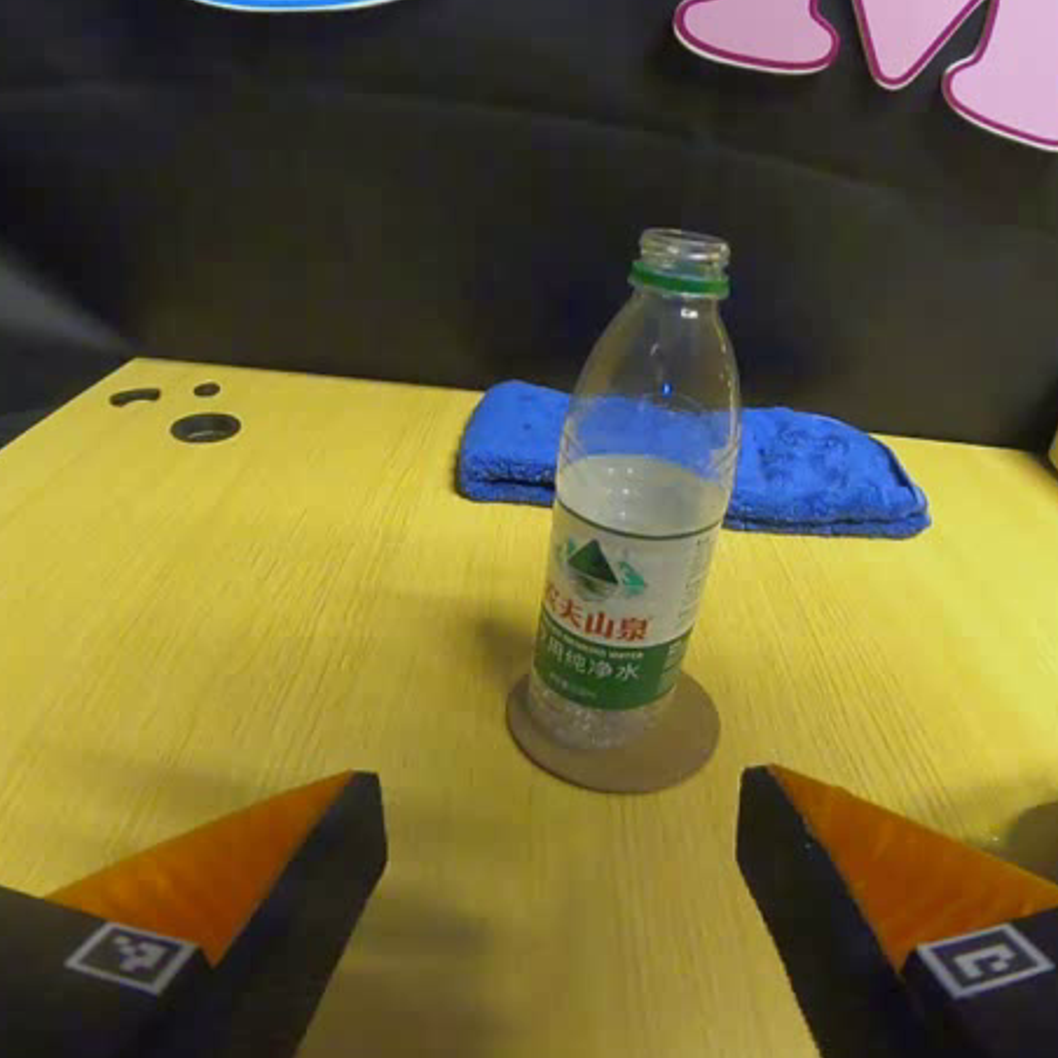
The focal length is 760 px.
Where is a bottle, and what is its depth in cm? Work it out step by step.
Position in the image: (647, 438)
Opposite edges: (559, 480), (728, 501)
Size in pixels = √((728 − 559)² + (501 − 480)²) = 170 px
Real size ≈ 5.7 cm
Distance = focal length × real size / size in pixels = 760 × 5.7 / 170 = 25.5 cm
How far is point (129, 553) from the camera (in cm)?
36.6
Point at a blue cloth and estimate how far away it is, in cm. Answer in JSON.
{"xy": [822, 485], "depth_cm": 52.7}
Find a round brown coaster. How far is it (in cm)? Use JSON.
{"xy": [635, 766], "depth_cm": 29.3}
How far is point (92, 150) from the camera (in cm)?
43.9
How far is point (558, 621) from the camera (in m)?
0.278
